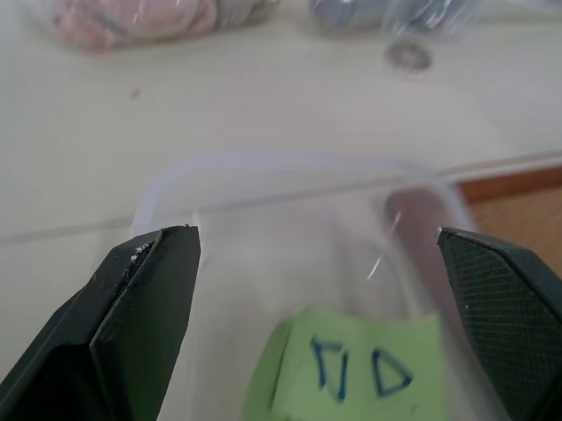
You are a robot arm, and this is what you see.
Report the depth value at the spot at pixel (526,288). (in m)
about 0.065 metres

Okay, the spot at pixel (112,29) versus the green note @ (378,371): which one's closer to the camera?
the green note @ (378,371)

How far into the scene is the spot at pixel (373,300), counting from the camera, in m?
about 0.183 metres

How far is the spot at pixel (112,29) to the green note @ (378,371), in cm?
about 38.1 centimetres

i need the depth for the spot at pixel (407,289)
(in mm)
about 187 millimetres

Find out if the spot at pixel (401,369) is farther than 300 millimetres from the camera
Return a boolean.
false

